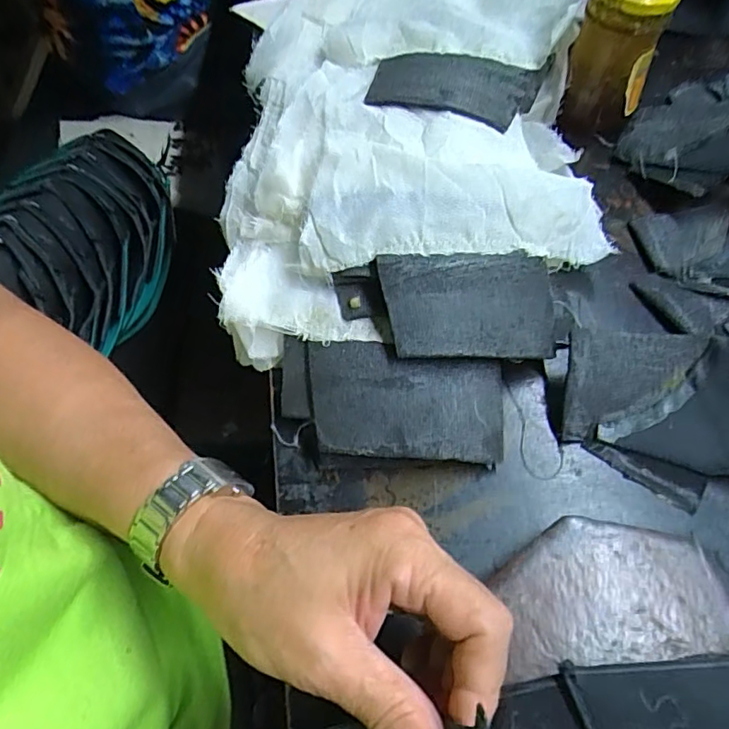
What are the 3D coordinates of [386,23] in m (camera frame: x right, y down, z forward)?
(0.019, -0.303, 0.490)

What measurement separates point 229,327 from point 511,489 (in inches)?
7.40

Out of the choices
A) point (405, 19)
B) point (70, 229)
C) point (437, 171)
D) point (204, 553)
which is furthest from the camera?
point (70, 229)

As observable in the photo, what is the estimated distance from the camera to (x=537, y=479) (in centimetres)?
30.6

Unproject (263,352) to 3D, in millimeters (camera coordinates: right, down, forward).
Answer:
(-61, -8, 336)

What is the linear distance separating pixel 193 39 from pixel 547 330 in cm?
70.6

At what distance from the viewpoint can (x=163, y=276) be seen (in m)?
0.638

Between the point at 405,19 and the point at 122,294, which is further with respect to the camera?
the point at 122,294

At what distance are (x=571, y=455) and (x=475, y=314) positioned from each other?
0.097 metres

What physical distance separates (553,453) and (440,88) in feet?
0.857

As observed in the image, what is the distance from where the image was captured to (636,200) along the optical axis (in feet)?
1.328

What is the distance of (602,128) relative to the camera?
1.437 feet

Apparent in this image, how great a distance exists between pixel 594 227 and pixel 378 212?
0.145m

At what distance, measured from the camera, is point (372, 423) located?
0.982 ft

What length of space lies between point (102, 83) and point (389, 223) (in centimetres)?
70.2

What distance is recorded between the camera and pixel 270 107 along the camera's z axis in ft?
1.474

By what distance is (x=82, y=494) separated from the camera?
245 mm

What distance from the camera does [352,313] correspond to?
0.326 meters

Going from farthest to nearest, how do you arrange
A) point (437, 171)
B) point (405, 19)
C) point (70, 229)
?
point (70, 229) > point (405, 19) > point (437, 171)

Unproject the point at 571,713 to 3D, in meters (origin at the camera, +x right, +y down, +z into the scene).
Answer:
(0.070, 0.117, 0.185)

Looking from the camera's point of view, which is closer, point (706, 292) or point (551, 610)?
point (551, 610)

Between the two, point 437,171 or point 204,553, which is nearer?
point 204,553

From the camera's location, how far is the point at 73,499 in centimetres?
25.0
